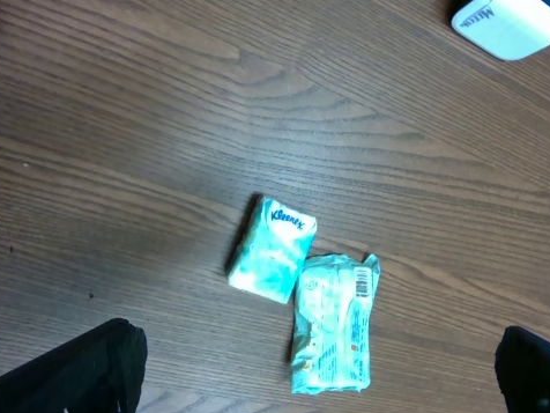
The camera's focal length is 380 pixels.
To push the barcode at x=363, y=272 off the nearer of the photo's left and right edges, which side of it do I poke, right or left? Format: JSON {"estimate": "left"}
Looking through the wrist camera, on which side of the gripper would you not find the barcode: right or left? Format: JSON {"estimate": "left"}
